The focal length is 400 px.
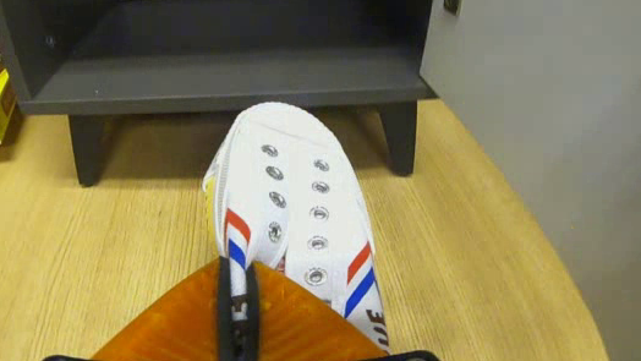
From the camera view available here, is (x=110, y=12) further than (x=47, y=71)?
Yes

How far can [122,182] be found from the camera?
336 mm

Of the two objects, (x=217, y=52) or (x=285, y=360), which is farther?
(x=217, y=52)

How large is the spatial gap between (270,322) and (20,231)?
29.6 centimetres

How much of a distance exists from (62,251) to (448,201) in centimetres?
33.3

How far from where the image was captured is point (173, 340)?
0.10 meters

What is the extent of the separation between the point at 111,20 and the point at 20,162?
208mm

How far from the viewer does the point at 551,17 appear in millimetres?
151

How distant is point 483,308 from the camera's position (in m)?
0.28

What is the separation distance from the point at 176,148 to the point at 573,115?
339 millimetres

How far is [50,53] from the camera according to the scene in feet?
0.85

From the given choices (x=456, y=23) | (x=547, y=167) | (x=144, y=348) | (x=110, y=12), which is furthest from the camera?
(x=110, y=12)

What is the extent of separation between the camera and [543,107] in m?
0.17

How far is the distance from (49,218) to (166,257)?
0.392 feet

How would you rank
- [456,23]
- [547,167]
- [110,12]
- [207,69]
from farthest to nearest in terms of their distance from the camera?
[110,12]
[207,69]
[456,23]
[547,167]

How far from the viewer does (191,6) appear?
388 millimetres

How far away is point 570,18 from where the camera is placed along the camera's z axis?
139 mm

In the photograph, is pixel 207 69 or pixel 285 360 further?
pixel 207 69

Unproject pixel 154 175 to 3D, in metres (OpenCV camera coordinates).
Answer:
(-0.150, -0.001, 0.346)

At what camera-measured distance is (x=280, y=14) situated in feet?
1.25

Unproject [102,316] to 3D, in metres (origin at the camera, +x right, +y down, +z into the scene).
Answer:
(-0.148, 0.122, 0.246)

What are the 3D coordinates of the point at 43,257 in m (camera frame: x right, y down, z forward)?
(-0.217, 0.086, 0.268)

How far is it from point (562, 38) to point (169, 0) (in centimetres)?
42.3
